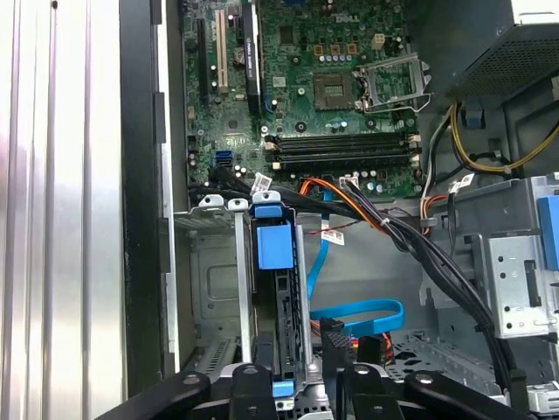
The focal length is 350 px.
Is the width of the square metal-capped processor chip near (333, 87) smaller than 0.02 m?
no
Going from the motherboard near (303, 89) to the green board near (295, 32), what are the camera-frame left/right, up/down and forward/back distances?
0.008 m left, then 0.068 m up, then 0.012 m forward
